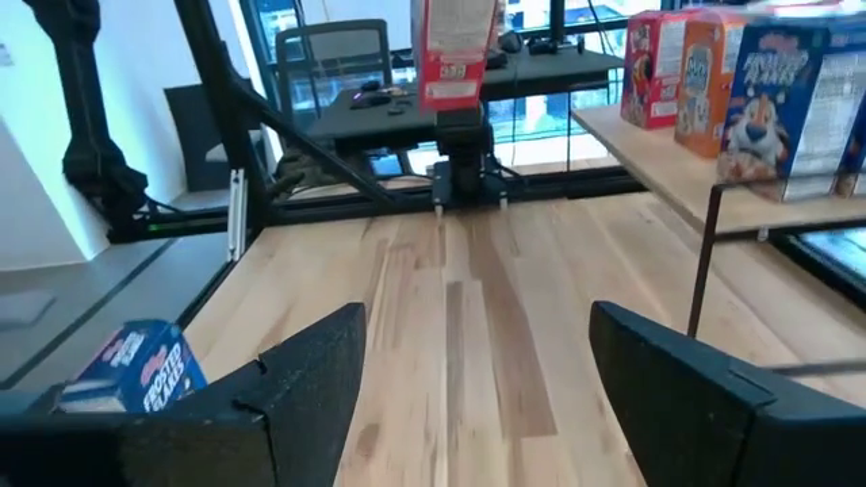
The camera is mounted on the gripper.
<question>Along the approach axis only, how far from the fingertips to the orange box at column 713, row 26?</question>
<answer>33.2 cm.</answer>
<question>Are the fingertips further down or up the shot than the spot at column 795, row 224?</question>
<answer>Down.</answer>
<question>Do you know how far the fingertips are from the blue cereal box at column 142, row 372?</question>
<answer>28.8 cm.</answer>
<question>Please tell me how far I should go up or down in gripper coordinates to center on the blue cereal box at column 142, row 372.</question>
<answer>12.8 cm down.</answer>
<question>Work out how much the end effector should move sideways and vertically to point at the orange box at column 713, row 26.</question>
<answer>22.9 cm right, 10.1 cm up.</answer>
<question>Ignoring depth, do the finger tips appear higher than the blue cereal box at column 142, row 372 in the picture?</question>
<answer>Yes.</answer>
